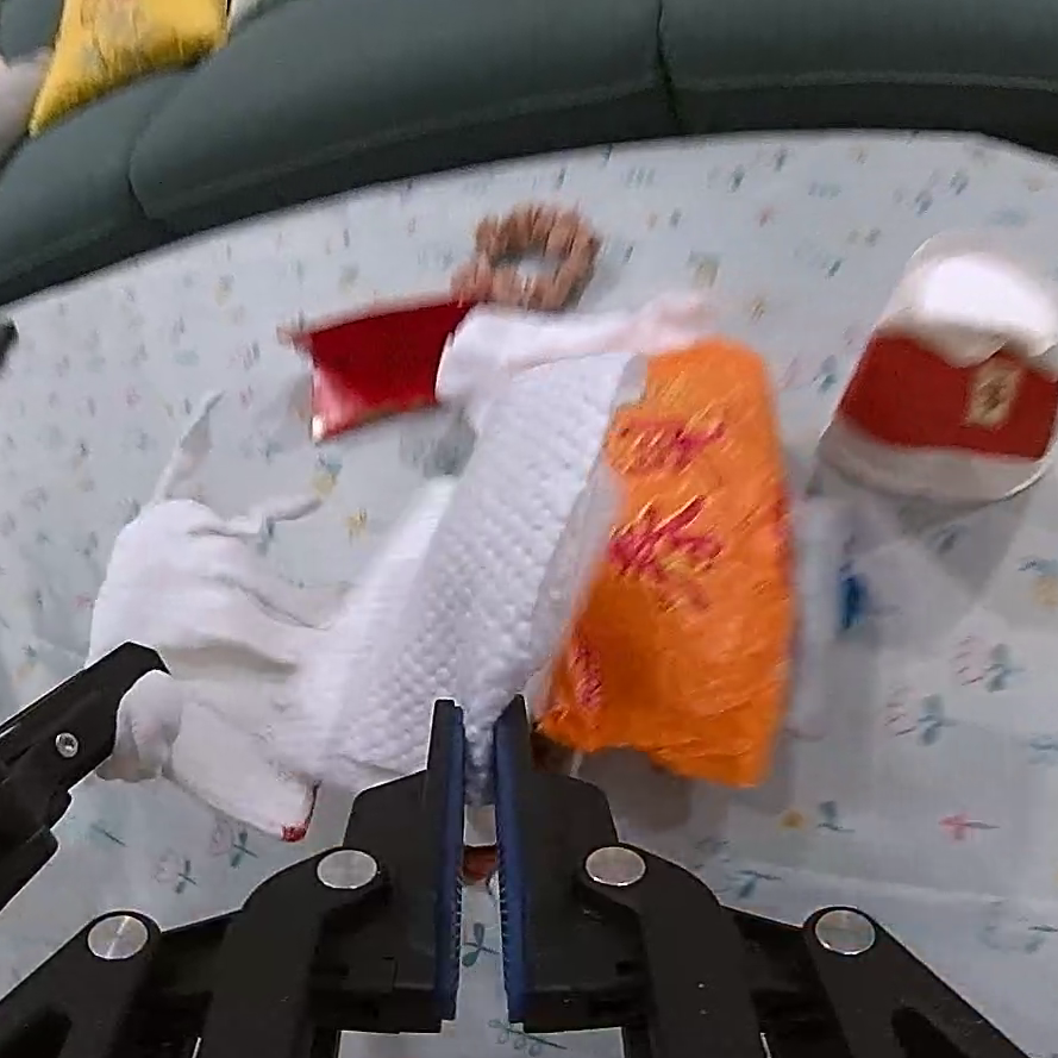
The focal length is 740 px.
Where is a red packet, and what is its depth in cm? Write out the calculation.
Pixel: (373, 363)
Edges: (376, 310), (404, 411)
Size in pixels = sqrt((404 - 376)**2 + (411 - 310)**2) = 105 px
Real size ~ 4.7 cm
Distance from the camera = focal length * real size / size in pixels = 740 * 4.7 / 105 = 33.1 cm
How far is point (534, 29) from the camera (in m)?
0.627
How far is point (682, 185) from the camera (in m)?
0.339
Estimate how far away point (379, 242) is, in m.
0.397
